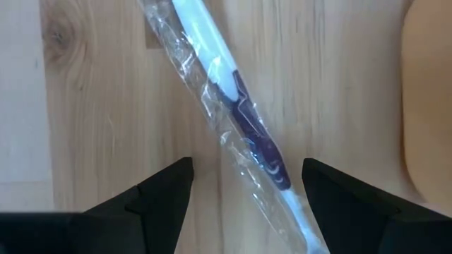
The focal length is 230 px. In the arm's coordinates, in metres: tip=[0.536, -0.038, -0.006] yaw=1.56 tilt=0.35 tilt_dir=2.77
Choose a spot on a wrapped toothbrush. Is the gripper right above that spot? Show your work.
Wrapped toothbrush: pixel (236, 106)
Where the gripper would land: (249, 166)
Error right in the image ~ -0.007 m
Error up in the image ~ 0.029 m
Image right, in the arm's axes = (cos(yaw), sin(yaw)) = (cos(1.56), sin(1.56)) = (0.011, 1.000)
Image up, in the arm's axes = (-sin(yaw), cos(yaw)) = (-1.000, 0.011)
Move = error right * image right + error up * image up = -0.007 * (0.011, 1.000) + 0.029 * (-1.000, 0.011) = (-0.029, -0.007) m
Target = tip + move = (0.536, -0.038) + (-0.029, -0.007) = (0.507, -0.045) m
Length of the move = sqrt((-0.029)**2 + (-0.007)**2) = 0.030 m
Lined up (within 0.02 m)? 0.030 >= 0.02, so no
